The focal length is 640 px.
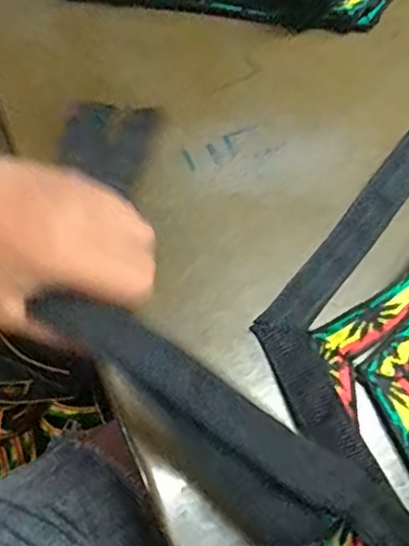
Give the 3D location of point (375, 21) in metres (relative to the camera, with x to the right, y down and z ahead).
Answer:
(0.123, -0.182, 0.478)

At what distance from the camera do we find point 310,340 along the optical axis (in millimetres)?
382

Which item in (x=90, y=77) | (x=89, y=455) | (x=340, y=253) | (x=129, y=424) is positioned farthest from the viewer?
(x=89, y=455)

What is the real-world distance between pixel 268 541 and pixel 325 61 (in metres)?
0.321

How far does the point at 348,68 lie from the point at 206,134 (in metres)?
0.112

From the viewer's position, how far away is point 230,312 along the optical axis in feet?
1.283

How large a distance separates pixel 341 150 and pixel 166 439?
0.223 m

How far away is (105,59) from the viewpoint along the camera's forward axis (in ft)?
1.497

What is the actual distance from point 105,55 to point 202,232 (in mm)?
153

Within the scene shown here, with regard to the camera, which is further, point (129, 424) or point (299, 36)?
point (299, 36)

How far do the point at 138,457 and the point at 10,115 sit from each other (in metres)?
0.240

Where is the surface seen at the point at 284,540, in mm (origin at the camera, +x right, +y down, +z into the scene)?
(42, 144, 345)

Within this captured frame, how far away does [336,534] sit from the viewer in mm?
341

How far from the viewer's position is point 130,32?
0.468m

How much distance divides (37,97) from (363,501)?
1.057ft

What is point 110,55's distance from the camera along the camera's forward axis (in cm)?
45.9

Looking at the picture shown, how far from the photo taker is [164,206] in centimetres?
41.4

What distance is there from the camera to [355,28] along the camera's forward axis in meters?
0.473

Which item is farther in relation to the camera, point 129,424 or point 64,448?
point 64,448

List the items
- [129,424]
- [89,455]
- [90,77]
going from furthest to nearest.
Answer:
[89,455] → [90,77] → [129,424]

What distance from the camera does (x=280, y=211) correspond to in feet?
1.376

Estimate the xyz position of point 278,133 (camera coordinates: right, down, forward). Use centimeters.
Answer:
(4.9, -9.4, 44.3)

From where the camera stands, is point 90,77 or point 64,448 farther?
point 64,448
